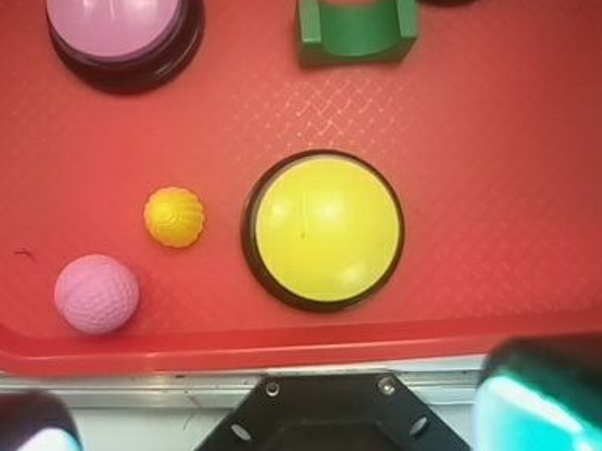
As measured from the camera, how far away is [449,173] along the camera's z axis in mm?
311

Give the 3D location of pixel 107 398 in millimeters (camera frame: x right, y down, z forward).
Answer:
(-111, 100, 290)

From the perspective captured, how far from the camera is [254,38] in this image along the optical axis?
31.1 centimetres

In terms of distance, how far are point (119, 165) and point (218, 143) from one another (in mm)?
59

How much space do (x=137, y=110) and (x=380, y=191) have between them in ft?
0.494

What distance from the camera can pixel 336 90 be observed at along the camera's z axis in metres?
0.311

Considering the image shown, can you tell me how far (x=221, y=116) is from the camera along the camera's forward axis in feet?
1.005

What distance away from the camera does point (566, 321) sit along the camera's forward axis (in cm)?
30.2

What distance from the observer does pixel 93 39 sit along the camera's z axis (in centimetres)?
27.2

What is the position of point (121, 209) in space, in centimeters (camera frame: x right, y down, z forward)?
(-10.5, -1.0, 29.9)

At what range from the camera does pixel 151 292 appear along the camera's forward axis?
11.58 inches

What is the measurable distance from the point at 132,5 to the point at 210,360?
196 millimetres

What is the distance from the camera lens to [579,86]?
0.321 metres

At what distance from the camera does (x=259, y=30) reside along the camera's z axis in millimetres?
311

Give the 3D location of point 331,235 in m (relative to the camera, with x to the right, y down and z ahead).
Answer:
(0.016, 0.005, 0.270)

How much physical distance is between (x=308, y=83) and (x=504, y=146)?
12.4cm

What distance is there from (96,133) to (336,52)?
0.488ft

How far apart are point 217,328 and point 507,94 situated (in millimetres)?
224
